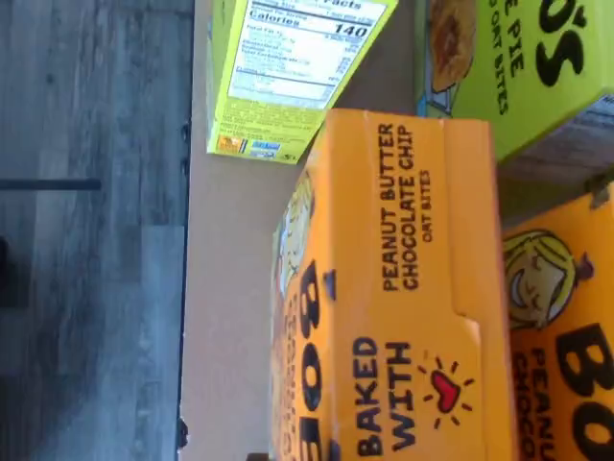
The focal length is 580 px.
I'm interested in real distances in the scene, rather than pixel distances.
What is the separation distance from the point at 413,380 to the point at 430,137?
0.066 meters

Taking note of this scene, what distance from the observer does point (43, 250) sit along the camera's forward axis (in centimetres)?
96.2

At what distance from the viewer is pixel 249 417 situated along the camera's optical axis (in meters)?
0.277

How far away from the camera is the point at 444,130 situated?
16.3 cm

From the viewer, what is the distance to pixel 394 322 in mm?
149

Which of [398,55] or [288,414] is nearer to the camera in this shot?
[288,414]

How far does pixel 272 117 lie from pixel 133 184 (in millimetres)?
815

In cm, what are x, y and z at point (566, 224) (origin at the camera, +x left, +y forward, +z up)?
(-8.2, 19.0, 0.5)

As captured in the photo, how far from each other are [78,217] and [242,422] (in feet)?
2.646

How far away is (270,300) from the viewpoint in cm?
29.2

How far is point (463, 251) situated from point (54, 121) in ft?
3.337

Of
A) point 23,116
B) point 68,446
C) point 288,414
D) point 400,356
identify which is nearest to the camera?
point 400,356

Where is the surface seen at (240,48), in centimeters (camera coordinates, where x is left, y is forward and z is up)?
(2.6, 20.4, 6.8)

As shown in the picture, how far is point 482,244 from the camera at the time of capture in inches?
6.23

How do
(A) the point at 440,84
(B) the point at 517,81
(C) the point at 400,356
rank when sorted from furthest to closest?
(A) the point at 440,84 > (B) the point at 517,81 > (C) the point at 400,356

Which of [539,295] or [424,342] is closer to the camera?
[424,342]

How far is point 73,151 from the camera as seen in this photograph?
39.79 inches

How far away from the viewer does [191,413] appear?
274 millimetres

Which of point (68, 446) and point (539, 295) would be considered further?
point (68, 446)

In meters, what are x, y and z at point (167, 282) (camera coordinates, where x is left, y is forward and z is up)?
(0.251, 0.982, -0.071)

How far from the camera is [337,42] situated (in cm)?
19.8

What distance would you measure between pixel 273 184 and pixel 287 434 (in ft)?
0.490

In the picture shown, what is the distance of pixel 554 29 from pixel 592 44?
0.074ft
